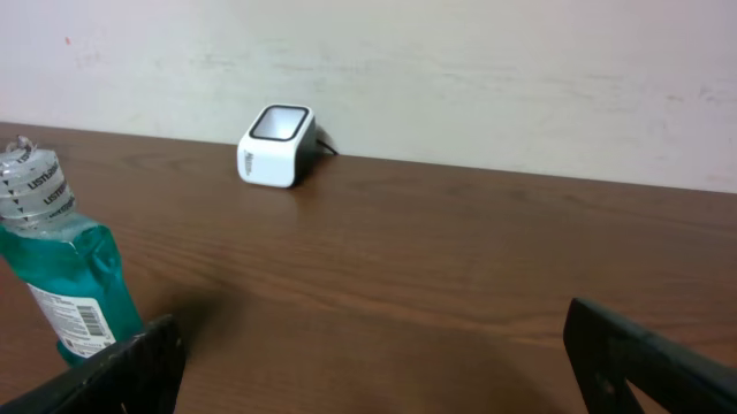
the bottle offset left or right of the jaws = Left: 6 inches.
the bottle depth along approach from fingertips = 4 inches.
